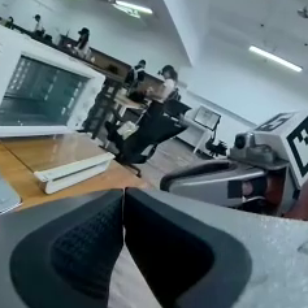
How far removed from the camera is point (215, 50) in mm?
4858

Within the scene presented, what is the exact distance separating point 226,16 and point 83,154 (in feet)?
15.61

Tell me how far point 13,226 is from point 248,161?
22.4 cm

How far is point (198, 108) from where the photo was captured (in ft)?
17.33

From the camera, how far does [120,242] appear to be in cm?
11.8

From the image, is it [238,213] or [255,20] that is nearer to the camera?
[238,213]

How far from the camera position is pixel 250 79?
4893mm

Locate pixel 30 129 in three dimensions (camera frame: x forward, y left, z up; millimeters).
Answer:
(538, 380, 58)

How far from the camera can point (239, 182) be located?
0.21 meters

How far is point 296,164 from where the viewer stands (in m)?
0.20

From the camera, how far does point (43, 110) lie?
0.71m

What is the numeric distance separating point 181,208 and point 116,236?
4.3cm

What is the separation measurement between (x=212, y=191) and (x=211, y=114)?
528.2 cm

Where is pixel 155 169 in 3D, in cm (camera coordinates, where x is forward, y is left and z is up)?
(330.2, -2.2, -25.5)

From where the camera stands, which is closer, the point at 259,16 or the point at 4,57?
the point at 4,57

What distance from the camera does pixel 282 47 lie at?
3.97m

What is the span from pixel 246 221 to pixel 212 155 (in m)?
5.55

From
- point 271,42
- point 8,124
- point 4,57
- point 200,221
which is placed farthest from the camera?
point 271,42

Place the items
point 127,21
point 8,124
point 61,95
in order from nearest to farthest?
point 8,124
point 61,95
point 127,21

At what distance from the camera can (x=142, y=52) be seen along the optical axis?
4.88 meters

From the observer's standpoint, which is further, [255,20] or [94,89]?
[255,20]

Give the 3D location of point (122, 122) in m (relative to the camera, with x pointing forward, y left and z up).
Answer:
(2.279, 0.364, 0.357)

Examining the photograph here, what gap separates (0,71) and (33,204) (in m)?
0.32
